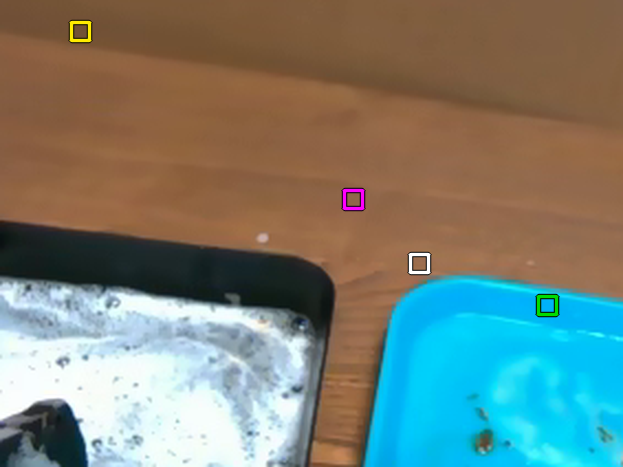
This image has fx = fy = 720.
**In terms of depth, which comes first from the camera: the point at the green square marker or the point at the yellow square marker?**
the point at the green square marker

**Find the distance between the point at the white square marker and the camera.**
roughly 40.9 cm

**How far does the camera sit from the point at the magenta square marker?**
roughly 46.2 cm

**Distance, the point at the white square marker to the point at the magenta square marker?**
roughly 7.4 cm

